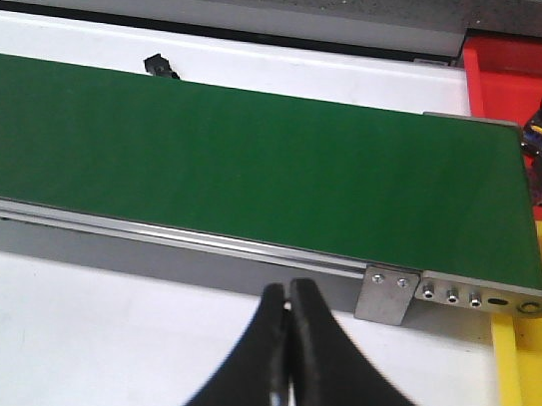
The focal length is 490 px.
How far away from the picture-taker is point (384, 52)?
556 mm

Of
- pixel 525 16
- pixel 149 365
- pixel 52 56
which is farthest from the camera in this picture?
pixel 52 56

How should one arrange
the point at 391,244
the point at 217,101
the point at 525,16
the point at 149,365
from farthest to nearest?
the point at 525,16 → the point at 217,101 → the point at 149,365 → the point at 391,244

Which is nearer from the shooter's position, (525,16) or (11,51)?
(525,16)

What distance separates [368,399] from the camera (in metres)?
0.068

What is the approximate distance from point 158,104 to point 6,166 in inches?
4.60

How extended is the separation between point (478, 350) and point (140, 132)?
0.290 metres

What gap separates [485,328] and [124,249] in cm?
27.4

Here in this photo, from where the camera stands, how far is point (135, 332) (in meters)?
0.351

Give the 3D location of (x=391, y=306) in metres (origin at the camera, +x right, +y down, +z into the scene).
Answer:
(0.081, 0.070, 0.332)

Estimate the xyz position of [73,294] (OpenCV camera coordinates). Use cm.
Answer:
(-14.4, 6.7, 36.8)

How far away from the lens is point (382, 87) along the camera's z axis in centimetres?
52.6

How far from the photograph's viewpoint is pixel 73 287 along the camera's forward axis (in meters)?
0.371

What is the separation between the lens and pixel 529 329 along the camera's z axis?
0.348 meters

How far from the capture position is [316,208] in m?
0.330

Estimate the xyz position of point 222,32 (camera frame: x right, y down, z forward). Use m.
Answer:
(-0.058, -0.202, 0.578)

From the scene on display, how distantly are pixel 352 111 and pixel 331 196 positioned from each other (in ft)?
0.299

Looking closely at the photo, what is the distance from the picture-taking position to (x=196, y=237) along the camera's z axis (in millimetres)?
320

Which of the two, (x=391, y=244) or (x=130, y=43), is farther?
(x=130, y=43)

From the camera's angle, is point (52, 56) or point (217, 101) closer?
point (217, 101)

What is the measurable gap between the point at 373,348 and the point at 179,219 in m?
0.160

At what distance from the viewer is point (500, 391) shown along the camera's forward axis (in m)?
0.301

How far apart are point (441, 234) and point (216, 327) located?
0.550ft
